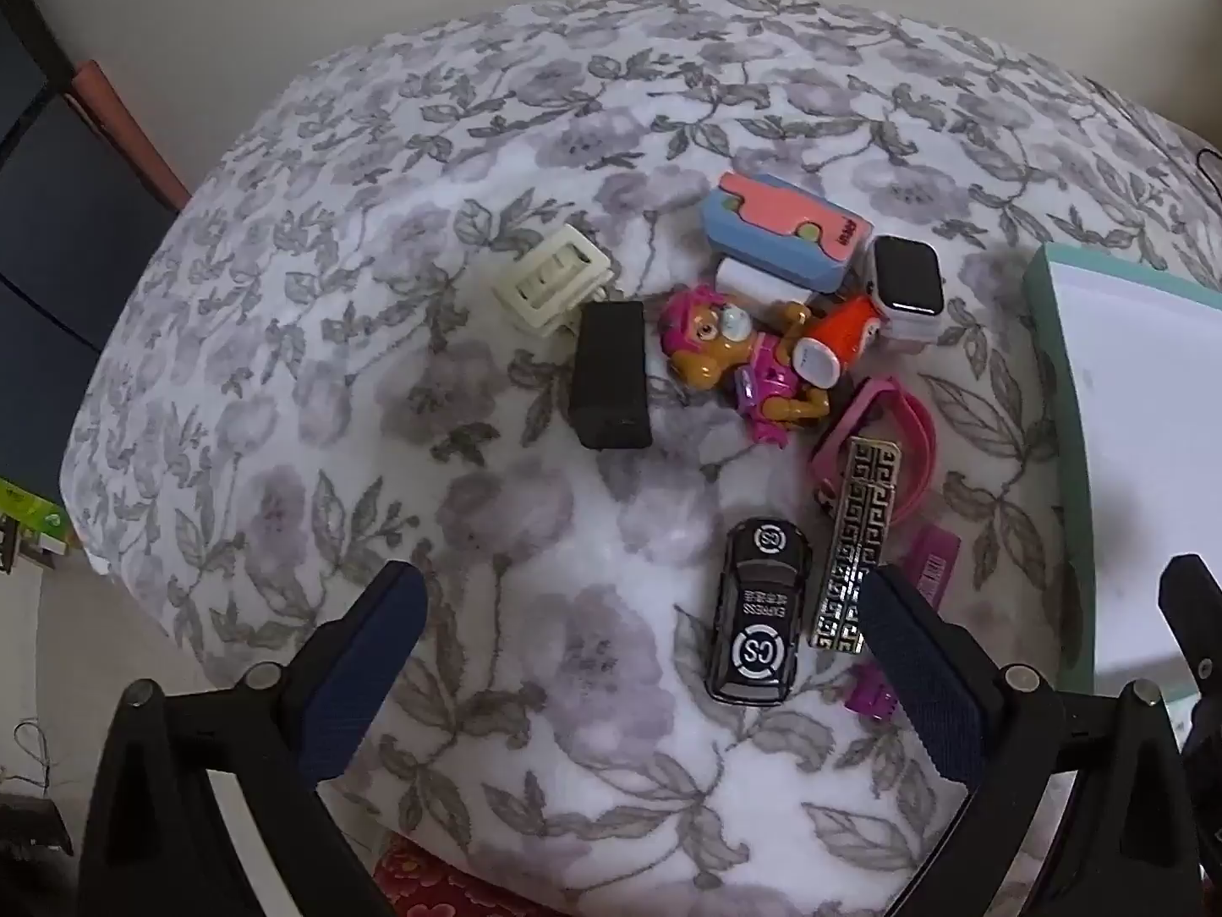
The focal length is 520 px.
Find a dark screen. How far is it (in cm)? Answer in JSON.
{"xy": [907, 278], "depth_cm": 19.0}
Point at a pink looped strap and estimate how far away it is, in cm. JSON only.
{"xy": [891, 427], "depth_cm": 21.0}
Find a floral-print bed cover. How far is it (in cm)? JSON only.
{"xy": [307, 359], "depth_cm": 28.2}
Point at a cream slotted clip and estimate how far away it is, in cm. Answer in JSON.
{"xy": [548, 278], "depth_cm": 24.0}
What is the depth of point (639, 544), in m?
0.21
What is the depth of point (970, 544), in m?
0.18
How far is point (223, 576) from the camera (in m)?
0.23
